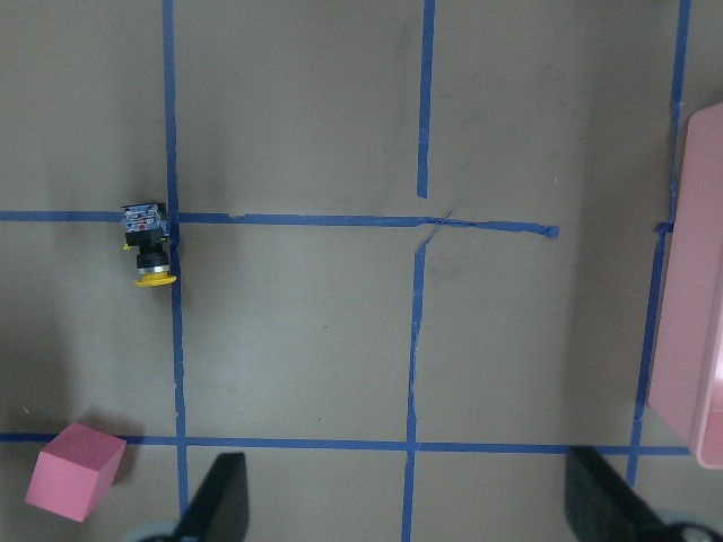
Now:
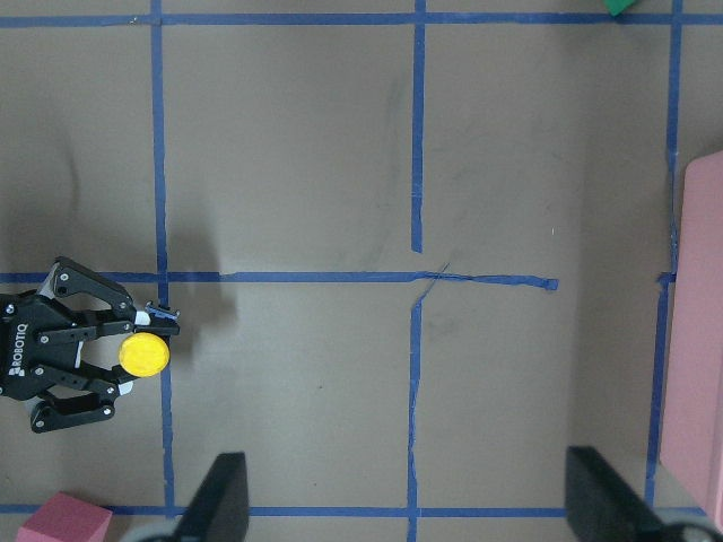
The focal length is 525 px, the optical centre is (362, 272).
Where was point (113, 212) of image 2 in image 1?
[125, 153]
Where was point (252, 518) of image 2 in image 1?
[260, 450]
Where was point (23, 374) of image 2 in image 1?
moved
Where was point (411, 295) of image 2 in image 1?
[416, 239]
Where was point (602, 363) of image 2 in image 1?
[598, 308]
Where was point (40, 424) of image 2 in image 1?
moved
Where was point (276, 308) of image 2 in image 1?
[284, 250]
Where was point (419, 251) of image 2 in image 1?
[425, 197]
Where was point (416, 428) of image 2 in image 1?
[416, 367]
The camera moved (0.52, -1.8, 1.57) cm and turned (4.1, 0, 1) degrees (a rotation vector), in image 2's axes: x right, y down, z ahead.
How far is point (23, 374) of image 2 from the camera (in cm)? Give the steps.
Match in image 1: it moved, so can't triangulate
Depth ≈ 36.9 cm
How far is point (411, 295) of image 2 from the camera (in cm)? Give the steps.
Match in image 1: (416, 239)
Lens distortion: small
With the camera's turn undone = (416, 239) rotated by (-4.1, 0, -1) degrees = (416, 276)
Shift in y = 276 − 295 = -19 px
Pixels from centre = 276 − 272 = 4 px
Depth = (focal length × move down − pixels from centre × move ahead) ÷ shift = (525 × (-1.8) − 4 × 1.57) ÷ (-19) = (-945 − 6.28) ÷ (-19) = -951.28 ÷ (-19) = 50.1 cm
